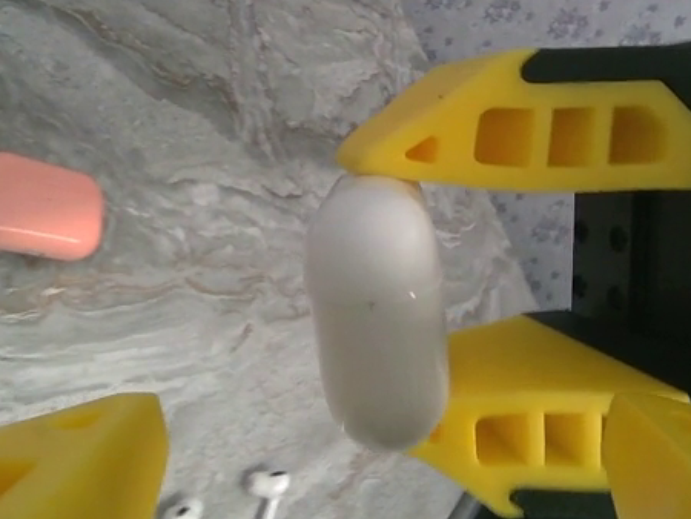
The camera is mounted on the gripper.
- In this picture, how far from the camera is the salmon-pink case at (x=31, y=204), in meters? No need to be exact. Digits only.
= 0.27
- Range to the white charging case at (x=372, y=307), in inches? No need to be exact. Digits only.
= 3
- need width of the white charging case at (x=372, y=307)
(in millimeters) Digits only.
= 20
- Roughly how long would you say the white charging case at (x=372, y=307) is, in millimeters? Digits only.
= 43
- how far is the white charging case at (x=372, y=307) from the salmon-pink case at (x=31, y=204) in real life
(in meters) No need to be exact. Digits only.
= 0.24
